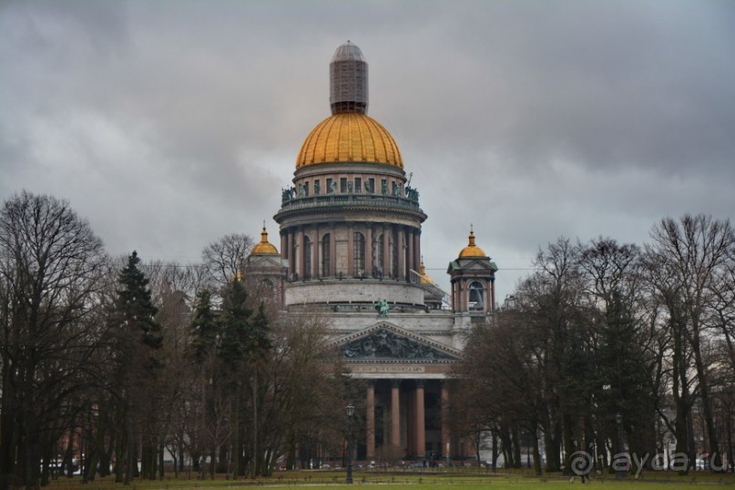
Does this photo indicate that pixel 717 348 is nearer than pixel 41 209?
No

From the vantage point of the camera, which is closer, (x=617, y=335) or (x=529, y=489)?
(x=529, y=489)

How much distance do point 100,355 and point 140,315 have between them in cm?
380

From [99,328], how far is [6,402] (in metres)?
8.31

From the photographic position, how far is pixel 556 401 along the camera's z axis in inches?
3127

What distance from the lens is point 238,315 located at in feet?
240

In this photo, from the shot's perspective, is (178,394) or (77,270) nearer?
(77,270)

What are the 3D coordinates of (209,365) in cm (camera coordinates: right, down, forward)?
(-874, 666, 7562)

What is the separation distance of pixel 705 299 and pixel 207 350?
26.7 meters

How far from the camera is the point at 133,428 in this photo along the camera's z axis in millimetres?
66938

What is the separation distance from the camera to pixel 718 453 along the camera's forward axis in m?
74.1

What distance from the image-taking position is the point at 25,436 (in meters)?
59.2

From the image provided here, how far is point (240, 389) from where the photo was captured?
76438 mm

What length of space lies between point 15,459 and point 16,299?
1683 cm

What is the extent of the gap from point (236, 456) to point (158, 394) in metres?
5.28

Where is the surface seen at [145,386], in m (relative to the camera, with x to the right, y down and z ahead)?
(-10.48, 6.68, 64.69)

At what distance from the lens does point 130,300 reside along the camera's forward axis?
220 feet

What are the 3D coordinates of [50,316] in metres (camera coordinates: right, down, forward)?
(-13.54, 3.06, 58.59)

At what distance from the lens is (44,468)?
70062 mm

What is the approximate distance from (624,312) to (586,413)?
598cm

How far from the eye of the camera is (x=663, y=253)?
79062mm
